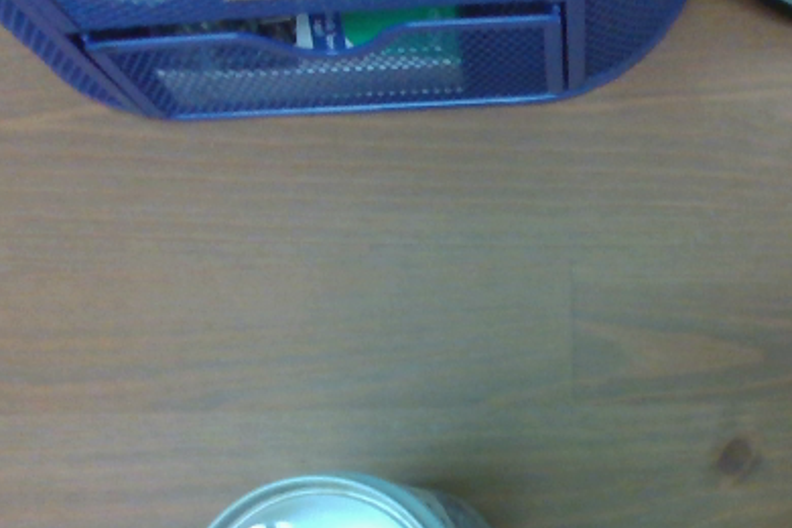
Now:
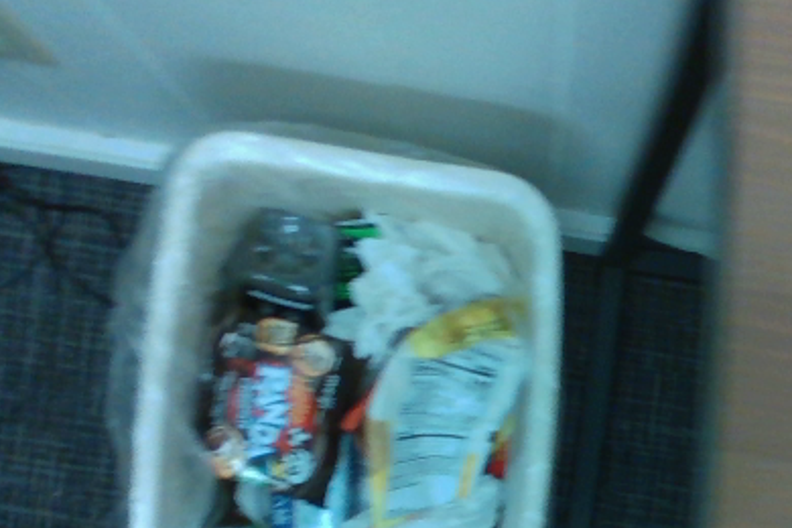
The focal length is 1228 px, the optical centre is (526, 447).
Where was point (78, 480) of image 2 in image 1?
out of view
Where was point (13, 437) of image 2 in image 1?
out of view
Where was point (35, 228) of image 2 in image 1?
out of view
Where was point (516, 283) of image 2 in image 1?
hidden
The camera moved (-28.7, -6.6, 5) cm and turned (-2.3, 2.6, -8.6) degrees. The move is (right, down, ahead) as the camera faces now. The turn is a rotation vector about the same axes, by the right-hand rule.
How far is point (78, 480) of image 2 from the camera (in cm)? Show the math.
In image 1: out of view, so can't triangulate
Depth by eye ~ 107.2 cm
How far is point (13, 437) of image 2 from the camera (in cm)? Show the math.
In image 1: out of view, so can't triangulate
Depth by eye ~ 107.2 cm
